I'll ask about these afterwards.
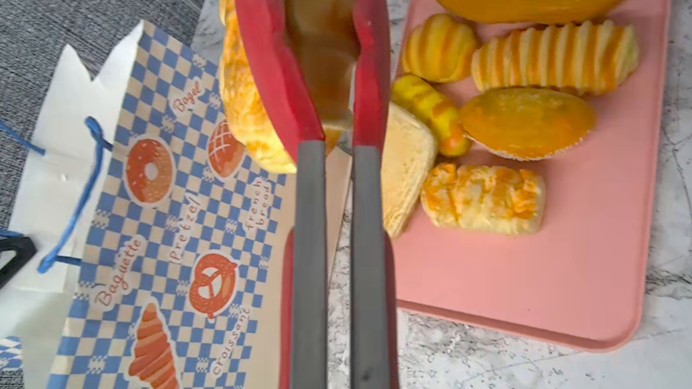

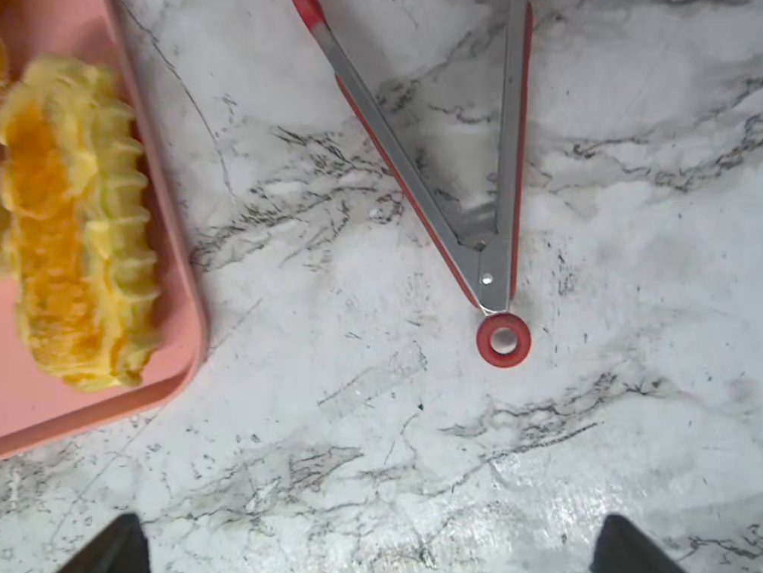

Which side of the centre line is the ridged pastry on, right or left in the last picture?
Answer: left
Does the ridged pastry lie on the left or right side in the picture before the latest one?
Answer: right
